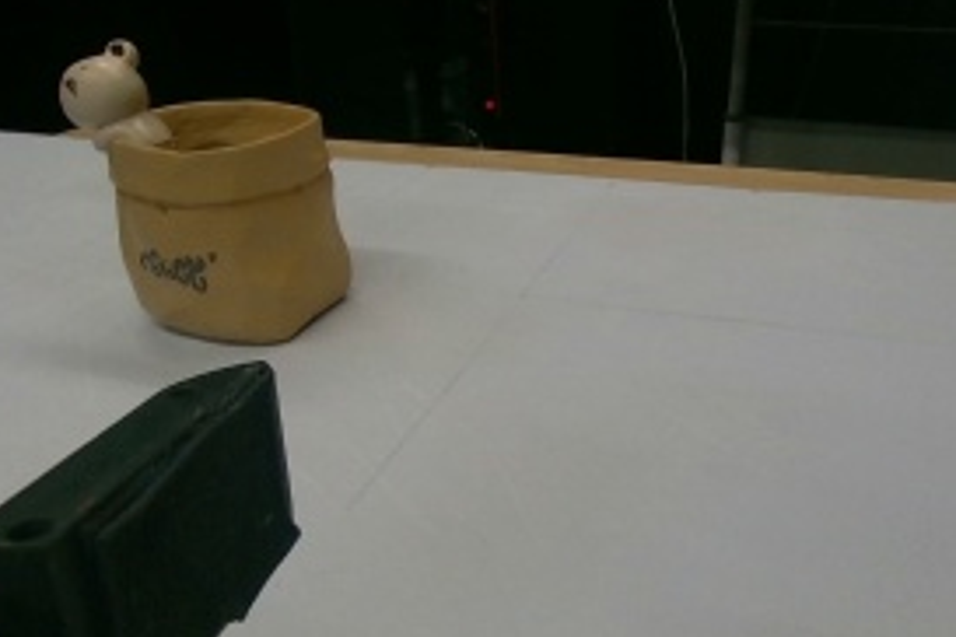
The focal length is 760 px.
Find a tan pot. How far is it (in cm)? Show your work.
Pixel: (225, 211)
Edges: (120, 238), (335, 208)
Span in the image = √((335 − 120)² + (238 − 208)²) = 217 px
Real span ≈ 7.9 cm
Distance = focal length × real span ÷ span in the image = 760 × 7.9 ÷ 217 = 27.7 cm
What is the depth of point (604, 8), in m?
1.577
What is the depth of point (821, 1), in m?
1.536
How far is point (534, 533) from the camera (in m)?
0.207
